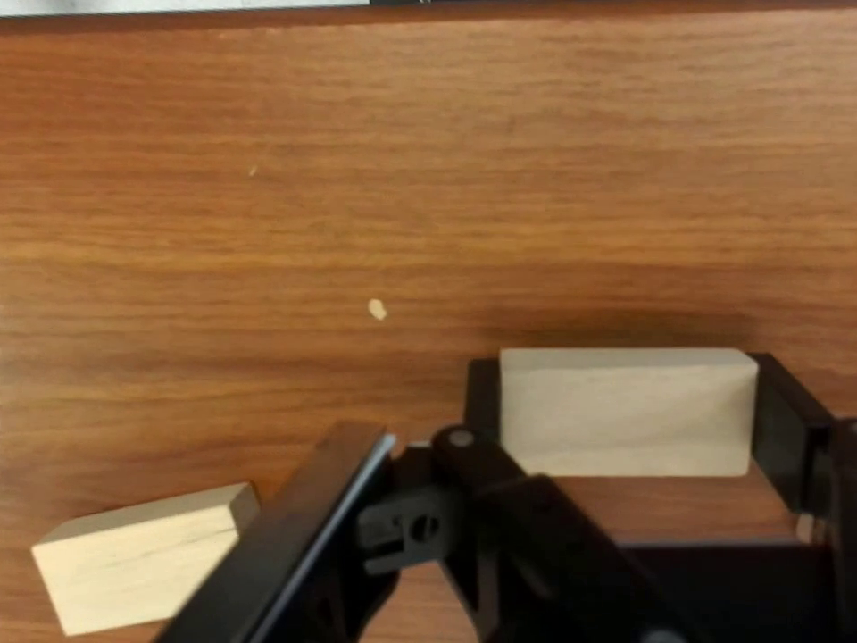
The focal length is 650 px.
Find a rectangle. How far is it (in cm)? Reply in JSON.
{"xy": [628, 413], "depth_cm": 15.7}
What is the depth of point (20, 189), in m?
0.179
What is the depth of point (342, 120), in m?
0.168
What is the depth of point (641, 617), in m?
0.072
